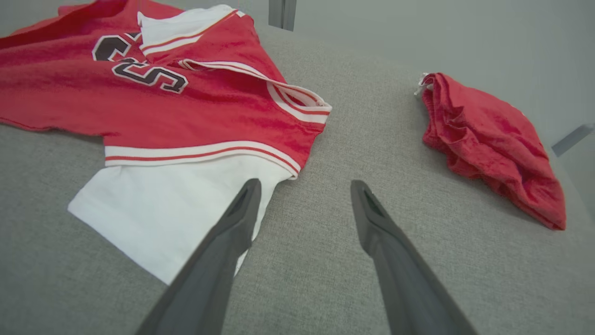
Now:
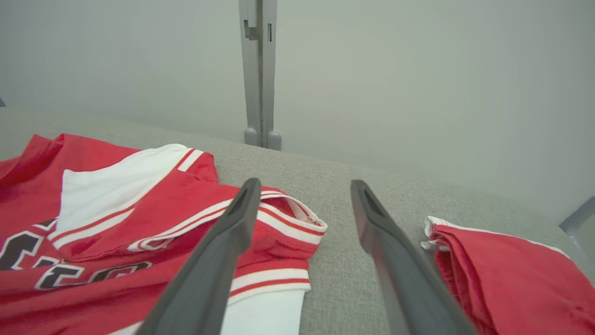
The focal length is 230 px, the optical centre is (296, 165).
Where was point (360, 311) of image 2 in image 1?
[363, 114]
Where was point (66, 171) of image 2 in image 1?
[139, 13]
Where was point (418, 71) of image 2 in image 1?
out of view
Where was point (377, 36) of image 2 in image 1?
out of view
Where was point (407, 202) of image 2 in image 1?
[408, 73]
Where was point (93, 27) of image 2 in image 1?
out of view
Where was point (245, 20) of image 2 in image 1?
out of view
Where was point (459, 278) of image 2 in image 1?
[436, 93]
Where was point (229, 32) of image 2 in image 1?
out of view
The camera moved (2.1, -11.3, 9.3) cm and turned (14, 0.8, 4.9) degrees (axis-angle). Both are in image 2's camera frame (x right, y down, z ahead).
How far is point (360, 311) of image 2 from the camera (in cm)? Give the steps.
Match in image 1: (363, 114)
Lens distortion: small
Without the rotation = (363, 114) rotated by (-14, -0.8, -4.9) degrees = (356, 166)
Disparity in y = 166 - 311 = -145 px
Pixels from centre = 166 - 165 = 1 px
Depth = (focal length * move down - pixels from centre * move ahead) / disparity = (230 * (-11.3) - 1 * 9.3) / (-145) = (-2599 - 9.3) / (-145) = -2608.3 / (-145) = 18.0 cm
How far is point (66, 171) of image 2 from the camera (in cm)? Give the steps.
Match in image 1: (139, 13)
Lens distortion: too large to triangulate
Estimated depth ~ 23.7 cm
